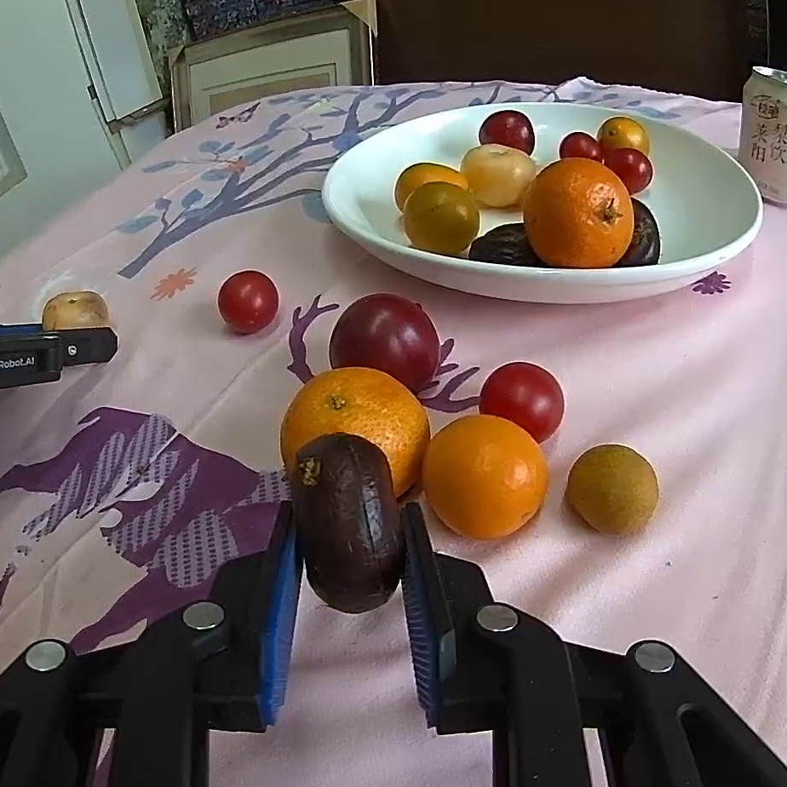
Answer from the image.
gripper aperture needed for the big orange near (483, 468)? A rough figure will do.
The real width of the big orange near (483, 468) is roughly 36 mm.
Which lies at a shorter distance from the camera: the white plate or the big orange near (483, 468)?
Of the white plate and the big orange near (483, 468), the camera is closer to the big orange.
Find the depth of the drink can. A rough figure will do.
Measured from the camera, the drink can is 232 mm away.
